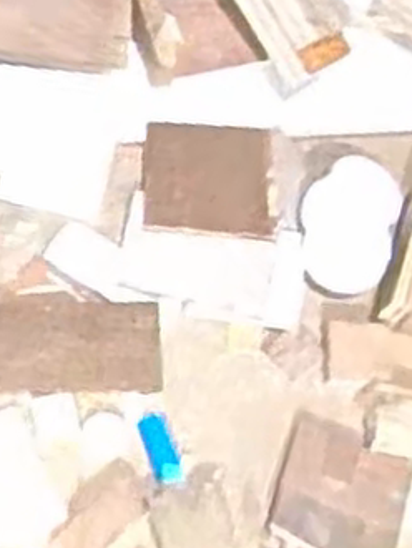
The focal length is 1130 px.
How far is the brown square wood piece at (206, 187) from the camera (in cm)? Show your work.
Edge pixels: (141, 180), (268, 180)
Real size: about 8.7 cm
Size in the image = 268 - 141 = 127 px
Depth = focal length * real size / size in the image = 1130 * 8.7 / 127 = 77.4 cm
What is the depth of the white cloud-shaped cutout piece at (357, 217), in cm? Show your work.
Edge pixels: (351, 154), (351, 298)
Real size: about 10.0 cm
Size in the image = 298 - 154 = 144 px
Depth = focal length * real size / size in the image = 1130 * 10.0 / 144 = 78.5 cm
